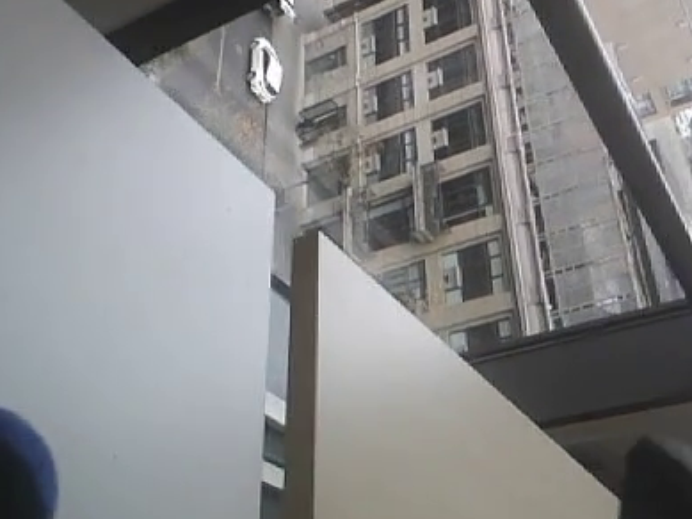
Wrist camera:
> Find the distance between the surface at column 32, row 121 and the surface at column 527, row 512. [cm]
62.9
> Distance of the surface at column 173, row 185 from camera < 100 cm?
Yep.
> So which is further, the surface at column 402, row 423 or the surface at column 527, row 512?
surface at column 527, row 512
> If you measured from the camera, would the surface at column 32, row 121 or the surface at column 475, row 388 be closer?
surface at column 32, row 121
> How far off is the surface at column 557, row 514 from whoever took this picture in cm?
93.5
> Quick one: depth of the surface at column 253, row 239 in cm?
56.4
> If you stretched a string from the surface at column 475, row 388 straight to the surface at column 557, row 514, how long would it be in cm?
19.5
